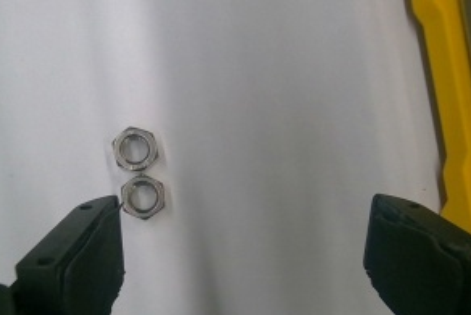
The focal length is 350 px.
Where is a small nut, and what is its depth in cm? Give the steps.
Position in the image: (142, 181)
Opposite edges: (142, 175), (142, 218)
Size in the image = 218 − 175 = 43 px
Actual size ≈ 2.2 cm
Depth = focal length × actual size ÷ size in the image = 350 × 2.2 ÷ 43 = 17.9 cm
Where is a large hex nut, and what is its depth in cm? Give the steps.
Position in the image: (133, 133)
Opposite edges: (113, 149), (157, 149)
Size in the image = 157 − 113 = 44 px
Actual size ≈ 2.2 cm
Depth = focal length × actual size ÷ size in the image = 350 × 2.2 ÷ 44 = 17.5 cm
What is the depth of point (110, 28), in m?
0.186
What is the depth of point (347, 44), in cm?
20.4
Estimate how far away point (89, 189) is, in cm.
18.0
